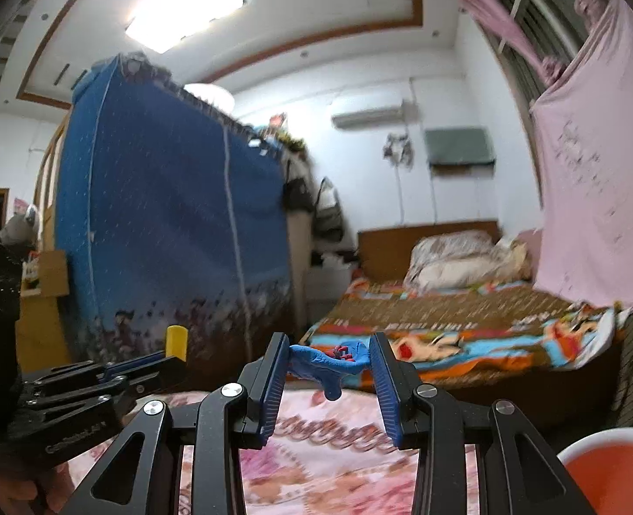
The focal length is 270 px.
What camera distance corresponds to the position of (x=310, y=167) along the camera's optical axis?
2.776m

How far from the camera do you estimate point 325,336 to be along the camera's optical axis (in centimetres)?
95.7

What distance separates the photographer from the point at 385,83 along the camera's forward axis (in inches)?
97.62

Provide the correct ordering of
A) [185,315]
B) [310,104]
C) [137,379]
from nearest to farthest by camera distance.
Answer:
[137,379], [185,315], [310,104]

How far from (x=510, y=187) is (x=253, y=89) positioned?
10.624 ft

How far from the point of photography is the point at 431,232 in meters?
2.318

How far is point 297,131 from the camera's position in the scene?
281.7 centimetres

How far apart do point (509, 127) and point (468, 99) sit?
90.9cm

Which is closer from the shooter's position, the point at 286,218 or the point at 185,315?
the point at 185,315

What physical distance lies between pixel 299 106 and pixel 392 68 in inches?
47.12

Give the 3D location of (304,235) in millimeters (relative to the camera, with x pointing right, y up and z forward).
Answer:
(-113, 204, 2443)

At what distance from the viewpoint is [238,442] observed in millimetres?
61

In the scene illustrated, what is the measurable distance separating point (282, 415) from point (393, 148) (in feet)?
8.814

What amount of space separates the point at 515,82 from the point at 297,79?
2483mm

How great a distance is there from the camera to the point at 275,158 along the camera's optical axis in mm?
1935

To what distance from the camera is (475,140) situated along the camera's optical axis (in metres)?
2.140

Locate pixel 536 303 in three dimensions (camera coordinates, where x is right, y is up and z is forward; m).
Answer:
(1.078, -0.209, 0.977)

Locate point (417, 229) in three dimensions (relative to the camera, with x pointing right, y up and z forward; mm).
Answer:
(934, 268, 2368)

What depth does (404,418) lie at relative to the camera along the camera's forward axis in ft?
0.212

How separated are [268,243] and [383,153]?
1614mm

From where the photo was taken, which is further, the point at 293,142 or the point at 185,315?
the point at 293,142

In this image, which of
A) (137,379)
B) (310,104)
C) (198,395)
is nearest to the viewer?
(137,379)

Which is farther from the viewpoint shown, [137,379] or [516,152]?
[516,152]
